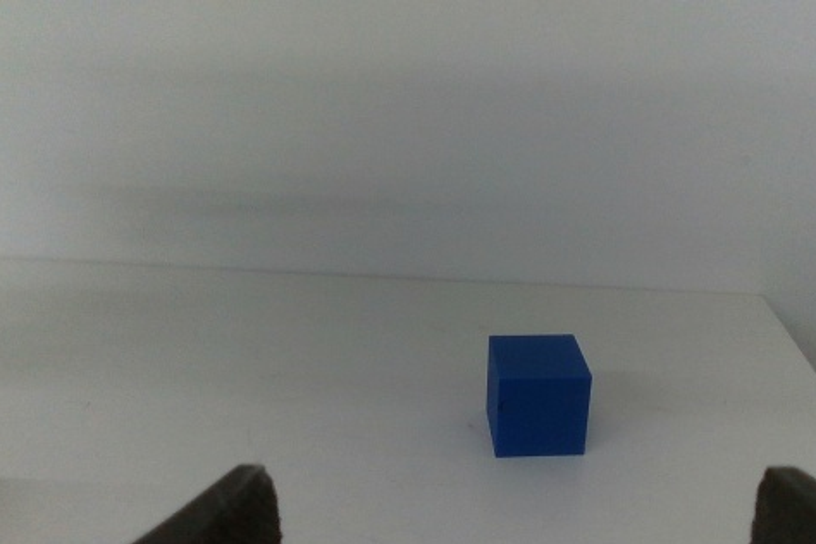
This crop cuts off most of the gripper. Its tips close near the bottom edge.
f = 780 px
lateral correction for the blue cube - Right
